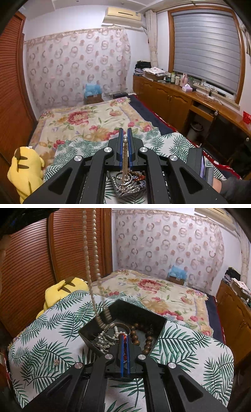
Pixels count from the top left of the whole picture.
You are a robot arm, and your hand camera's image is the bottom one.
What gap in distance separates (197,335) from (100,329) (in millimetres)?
258

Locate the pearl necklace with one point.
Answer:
(96, 262)

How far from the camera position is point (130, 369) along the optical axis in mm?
70

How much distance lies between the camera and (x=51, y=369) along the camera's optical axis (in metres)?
0.15

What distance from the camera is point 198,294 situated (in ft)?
3.10

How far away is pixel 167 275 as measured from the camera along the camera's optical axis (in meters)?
1.76

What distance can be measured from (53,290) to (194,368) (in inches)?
31.09

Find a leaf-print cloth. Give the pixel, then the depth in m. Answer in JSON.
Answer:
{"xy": [47, 341], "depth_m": 0.202}

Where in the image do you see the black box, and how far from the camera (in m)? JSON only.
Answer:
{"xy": [141, 311], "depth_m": 0.214}

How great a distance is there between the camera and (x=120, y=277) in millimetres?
1177

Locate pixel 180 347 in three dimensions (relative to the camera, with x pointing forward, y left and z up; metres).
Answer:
(0.192, -0.132, -0.079)

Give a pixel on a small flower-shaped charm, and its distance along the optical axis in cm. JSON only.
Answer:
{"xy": [56, 362], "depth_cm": 16.3}

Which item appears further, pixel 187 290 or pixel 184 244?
pixel 184 244

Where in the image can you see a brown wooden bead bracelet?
[135,336]

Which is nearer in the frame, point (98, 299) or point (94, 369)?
point (94, 369)

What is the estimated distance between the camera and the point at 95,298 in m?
0.34

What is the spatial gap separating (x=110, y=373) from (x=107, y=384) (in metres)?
0.11

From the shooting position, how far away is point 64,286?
59.1 cm

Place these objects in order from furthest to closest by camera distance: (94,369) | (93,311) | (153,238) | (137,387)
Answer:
1. (153,238)
2. (93,311)
3. (137,387)
4. (94,369)

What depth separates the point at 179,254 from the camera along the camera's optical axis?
4.523 feet

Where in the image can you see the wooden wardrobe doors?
(31,271)

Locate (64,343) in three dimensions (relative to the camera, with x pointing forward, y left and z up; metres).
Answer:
(0.203, 0.155, -0.076)

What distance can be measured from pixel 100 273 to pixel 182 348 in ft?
4.28
